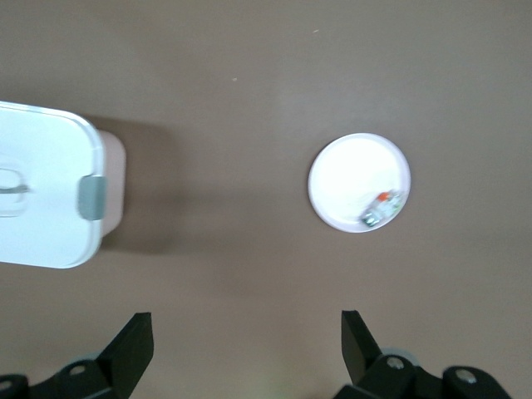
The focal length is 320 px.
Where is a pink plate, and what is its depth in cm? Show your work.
Position in the image: (359, 182)
Edges: (307, 182), (411, 182)
Apparent span = 411 − 307 = 104 px
Physical span ≈ 19.3 cm
Distance = focal length × physical span / apparent span = 320 × 19.3 / 104 = 59.4 cm
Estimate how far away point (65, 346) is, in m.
0.685
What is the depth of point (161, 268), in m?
0.651
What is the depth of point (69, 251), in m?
0.487
